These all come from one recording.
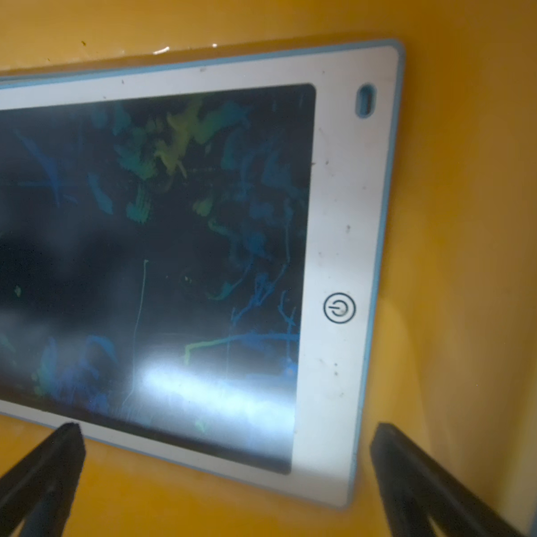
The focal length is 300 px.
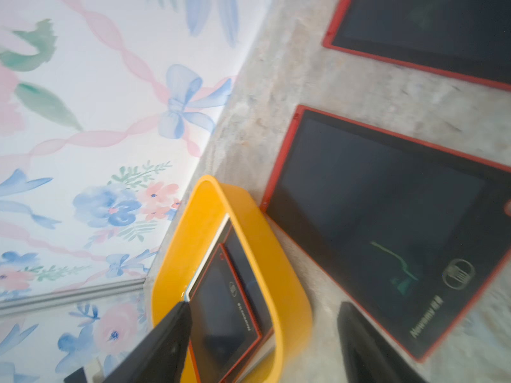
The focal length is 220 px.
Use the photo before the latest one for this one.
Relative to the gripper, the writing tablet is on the left.
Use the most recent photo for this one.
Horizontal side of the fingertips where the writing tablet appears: right
